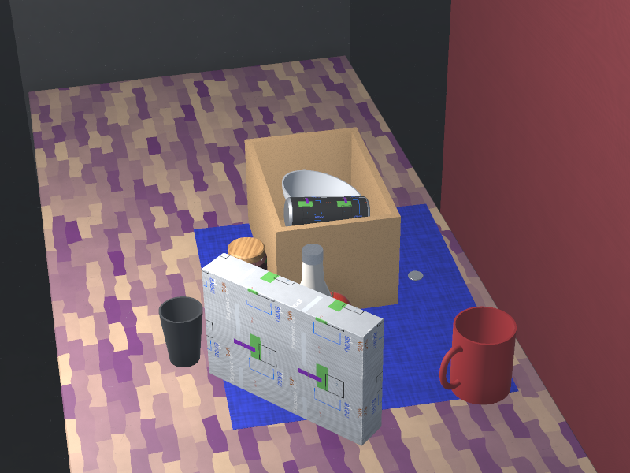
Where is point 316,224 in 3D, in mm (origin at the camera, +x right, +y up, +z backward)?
(3, 19, -1961)

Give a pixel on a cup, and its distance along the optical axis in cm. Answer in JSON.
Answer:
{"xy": [182, 329], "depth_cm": 188.9}

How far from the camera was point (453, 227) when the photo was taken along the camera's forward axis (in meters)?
3.093

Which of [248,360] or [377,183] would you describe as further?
[377,183]

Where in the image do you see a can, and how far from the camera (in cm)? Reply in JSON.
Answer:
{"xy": [324, 209], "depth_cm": 202.3}

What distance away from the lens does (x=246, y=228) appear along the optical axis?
7.430 ft

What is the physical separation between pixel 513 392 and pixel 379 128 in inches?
33.08

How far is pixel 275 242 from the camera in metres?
1.960

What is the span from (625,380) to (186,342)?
2.664 ft

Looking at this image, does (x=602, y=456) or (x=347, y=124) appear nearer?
(x=602, y=456)

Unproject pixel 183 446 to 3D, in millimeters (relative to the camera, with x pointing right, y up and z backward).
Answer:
(-188, -299, -1793)

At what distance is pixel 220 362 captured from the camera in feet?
6.225

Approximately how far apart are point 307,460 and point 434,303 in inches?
16.58

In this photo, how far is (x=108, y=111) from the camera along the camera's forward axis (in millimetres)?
2644

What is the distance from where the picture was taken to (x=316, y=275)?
5.909ft

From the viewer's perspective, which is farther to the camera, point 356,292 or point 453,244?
point 453,244

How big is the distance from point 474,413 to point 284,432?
280mm

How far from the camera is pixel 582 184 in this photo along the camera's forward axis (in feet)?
7.504

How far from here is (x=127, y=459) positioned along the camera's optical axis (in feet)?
5.817
